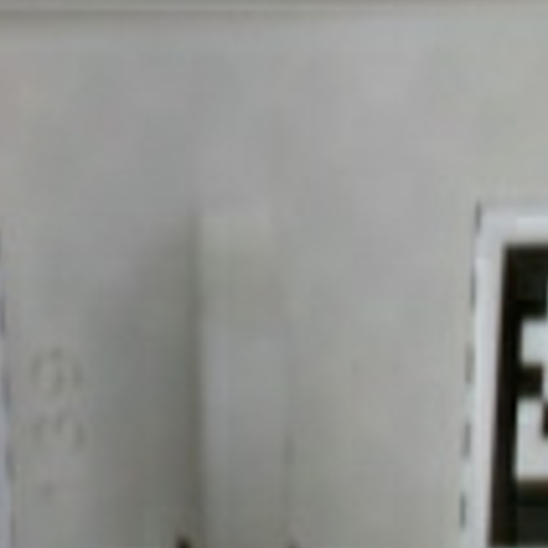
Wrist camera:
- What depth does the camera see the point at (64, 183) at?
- 105 millimeters
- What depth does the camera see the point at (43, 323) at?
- 109 millimeters
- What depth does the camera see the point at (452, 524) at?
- 119 millimeters
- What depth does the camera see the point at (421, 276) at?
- 111 millimeters
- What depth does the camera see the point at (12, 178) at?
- 105 millimeters
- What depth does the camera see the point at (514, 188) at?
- 110 millimeters
